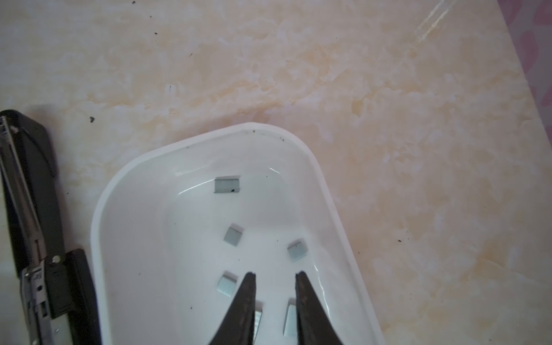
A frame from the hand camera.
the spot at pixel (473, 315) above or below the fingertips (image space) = Below
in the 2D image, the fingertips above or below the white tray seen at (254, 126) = Below
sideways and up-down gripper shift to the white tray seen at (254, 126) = Left 14 mm, up 50 mm
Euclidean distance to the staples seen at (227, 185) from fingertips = 120 mm
